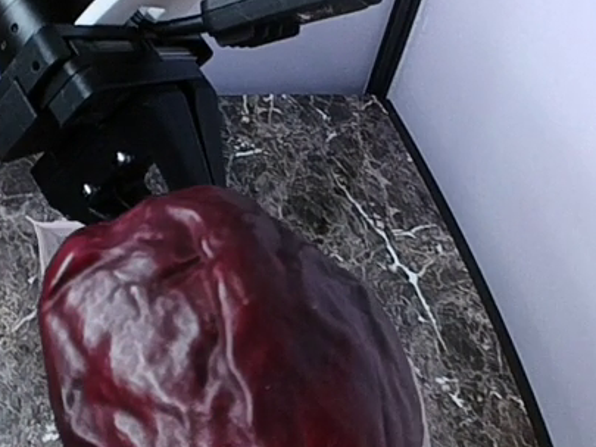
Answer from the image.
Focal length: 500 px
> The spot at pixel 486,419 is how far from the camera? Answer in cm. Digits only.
50.3
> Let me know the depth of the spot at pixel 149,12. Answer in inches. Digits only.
6.4
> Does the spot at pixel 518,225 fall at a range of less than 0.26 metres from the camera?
No
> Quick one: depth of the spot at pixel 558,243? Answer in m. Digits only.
0.524
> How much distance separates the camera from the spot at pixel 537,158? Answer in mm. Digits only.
545
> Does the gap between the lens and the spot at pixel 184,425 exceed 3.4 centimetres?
Yes
